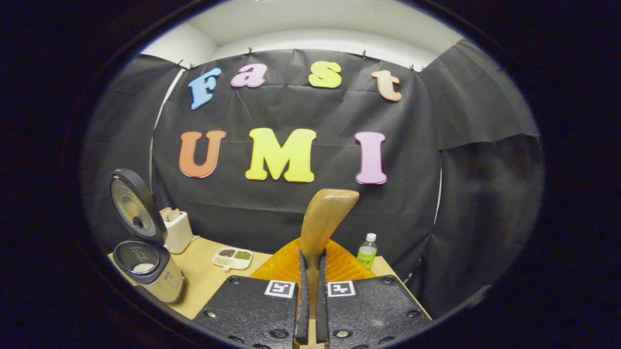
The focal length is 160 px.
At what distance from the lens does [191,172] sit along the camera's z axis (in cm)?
68.9

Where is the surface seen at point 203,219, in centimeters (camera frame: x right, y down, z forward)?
(-59.9, 26.3, 69.5)

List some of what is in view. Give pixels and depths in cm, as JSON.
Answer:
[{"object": "wooden spoon", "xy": [322, 220], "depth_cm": 9.4}]

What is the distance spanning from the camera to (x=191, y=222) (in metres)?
0.68

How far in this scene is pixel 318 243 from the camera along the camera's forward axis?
0.315ft

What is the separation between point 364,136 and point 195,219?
1.07m

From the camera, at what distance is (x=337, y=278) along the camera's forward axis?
0.234 ft

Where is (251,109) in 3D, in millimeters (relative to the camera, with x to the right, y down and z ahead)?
(-326, -433, 748)

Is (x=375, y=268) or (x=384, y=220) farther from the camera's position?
(x=384, y=220)

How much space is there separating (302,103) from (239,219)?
78.1 cm

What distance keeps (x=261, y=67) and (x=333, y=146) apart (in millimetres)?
758

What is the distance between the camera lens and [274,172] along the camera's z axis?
76.8 cm

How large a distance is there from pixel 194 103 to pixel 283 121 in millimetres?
646

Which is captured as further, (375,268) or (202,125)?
(202,125)

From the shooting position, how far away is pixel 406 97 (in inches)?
29.27

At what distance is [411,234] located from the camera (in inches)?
28.85

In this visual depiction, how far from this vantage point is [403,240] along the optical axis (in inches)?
29.09
